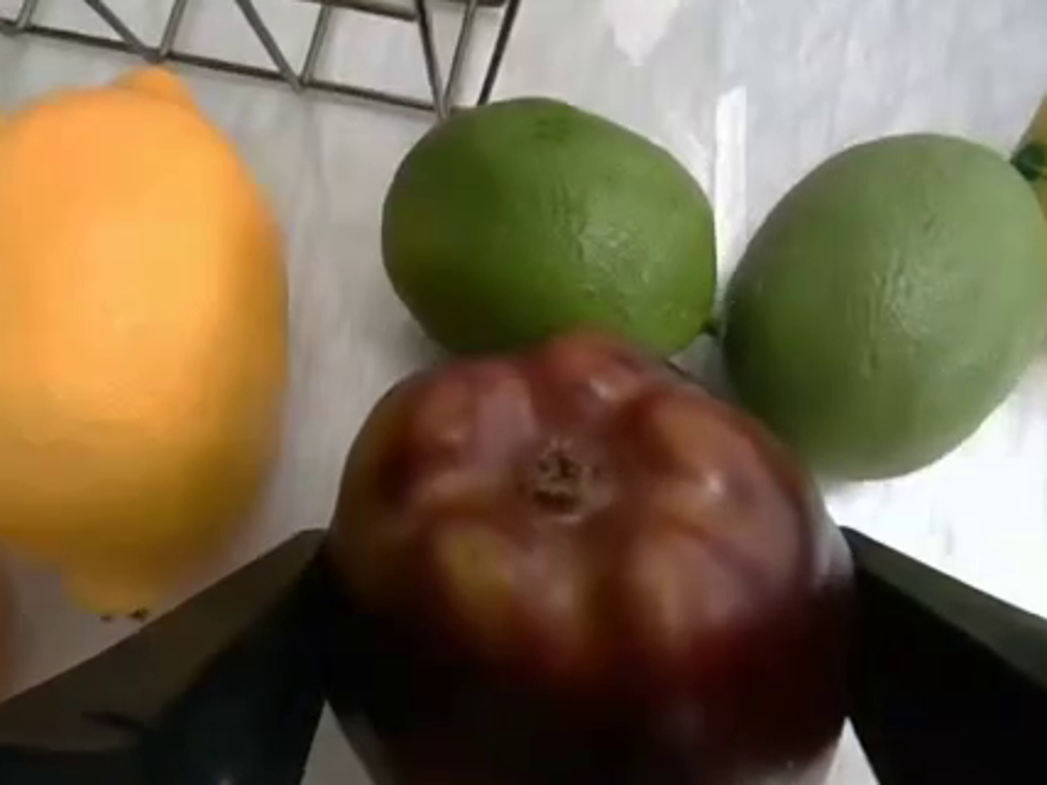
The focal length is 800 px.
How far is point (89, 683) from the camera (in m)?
0.065
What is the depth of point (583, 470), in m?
0.080
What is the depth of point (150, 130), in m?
0.107
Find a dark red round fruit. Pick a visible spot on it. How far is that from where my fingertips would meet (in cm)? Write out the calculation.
Where the fingertips would meet: pixel (569, 566), depth ~ 10.9 cm
Dark red round fruit: pixel (563, 597), depth ~ 7.4 cm
Ahead = object depth - fingertip depth = 7.4 - 10.9 = -3.5 cm
Right of the fingertips ~ -0.4 cm
Down from the fingertips ~ -0.3 cm
Total distance = sqrt(ahead**2 + right**2 + down**2) = sqrt((-3.5)**2 + (-0.4)**2 + (-0.3)**2) = 3.5 cm
